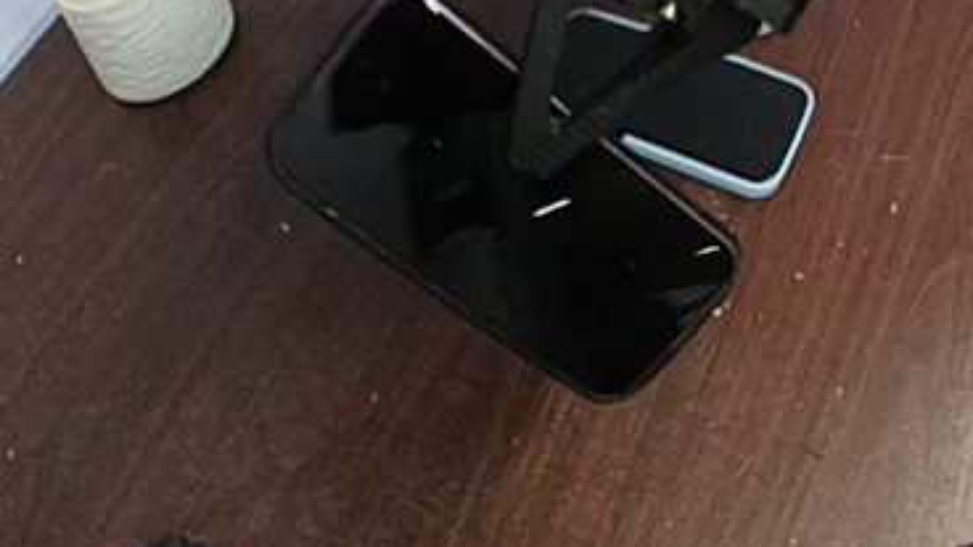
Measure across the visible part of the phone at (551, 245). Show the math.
Real size: about 14.9 cm
Endpoints: (327, 63), (677, 348)
Apparent size = sqrt((677 - 327)^2 + (348 - 63)^2) = 451 px
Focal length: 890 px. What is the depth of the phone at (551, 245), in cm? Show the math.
Depth = focal length * real size / apparent size = 890 * 14.9 / 451 = 29.4 cm
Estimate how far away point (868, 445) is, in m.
0.37
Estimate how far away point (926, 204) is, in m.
0.43
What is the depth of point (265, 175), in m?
0.48
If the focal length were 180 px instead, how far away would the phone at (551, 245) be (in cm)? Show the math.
Depth = focal length * real size / apparent size = 180 * 14.9 / 451 = 5.9 cm
